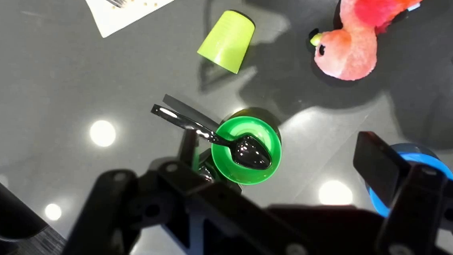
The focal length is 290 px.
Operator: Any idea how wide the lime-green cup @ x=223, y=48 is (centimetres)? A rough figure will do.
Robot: The physical width of the lime-green cup @ x=223, y=48 comes out to 7 centimetres.
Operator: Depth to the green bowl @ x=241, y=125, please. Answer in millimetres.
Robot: The green bowl @ x=241, y=125 is at a depth of 531 millimetres.
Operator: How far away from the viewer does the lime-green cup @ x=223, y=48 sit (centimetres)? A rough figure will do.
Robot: Relative to the camera, the lime-green cup @ x=223, y=48 sits at a depth of 46 centimetres.
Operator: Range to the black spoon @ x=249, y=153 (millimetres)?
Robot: Along the camera's viewing axis, the black spoon @ x=249, y=153 is 521 millimetres out.
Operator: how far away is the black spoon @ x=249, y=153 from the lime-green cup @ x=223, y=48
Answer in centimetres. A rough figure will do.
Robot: Taking depth into account, the lime-green cup @ x=223, y=48 and the black spoon @ x=249, y=153 are 19 centimetres apart.
